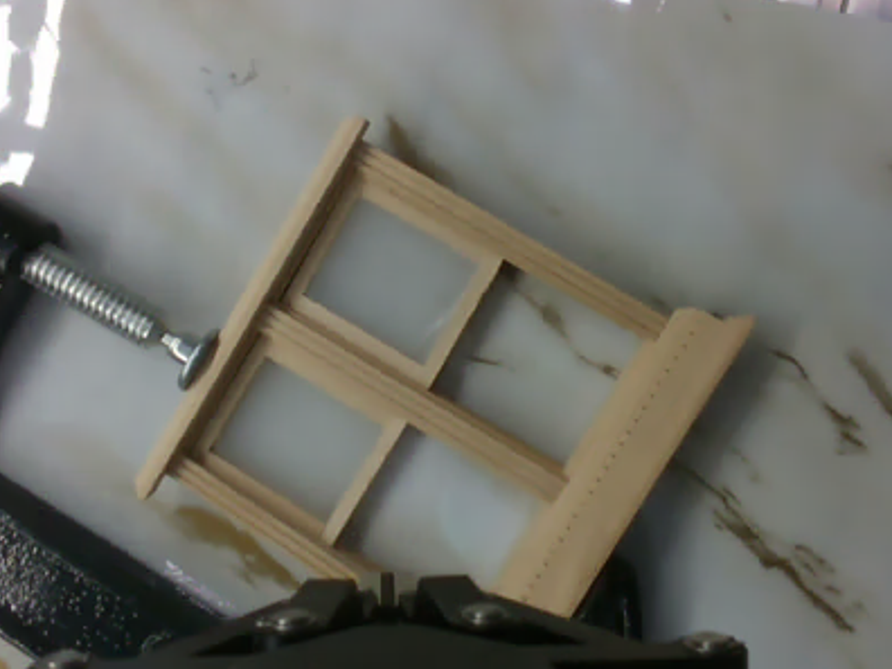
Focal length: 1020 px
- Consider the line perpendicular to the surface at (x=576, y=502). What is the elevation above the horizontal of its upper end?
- Around 56°.
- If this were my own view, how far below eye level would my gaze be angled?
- Around 85°.
